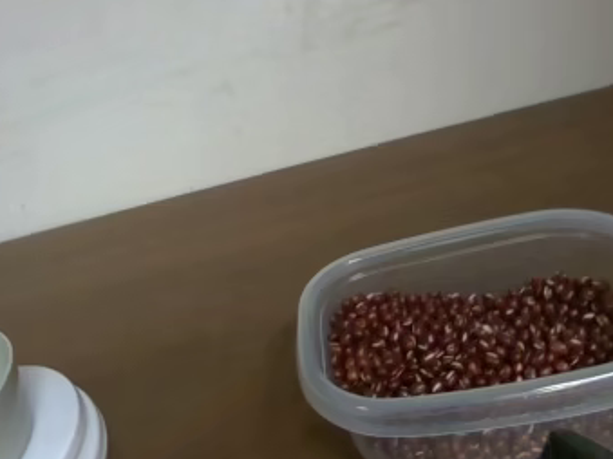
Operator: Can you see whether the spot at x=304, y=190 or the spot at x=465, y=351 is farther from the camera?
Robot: The spot at x=304, y=190.
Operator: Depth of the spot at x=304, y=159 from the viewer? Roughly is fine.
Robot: Roughly 25 inches.
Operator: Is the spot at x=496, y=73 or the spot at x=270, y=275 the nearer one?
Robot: The spot at x=270, y=275.
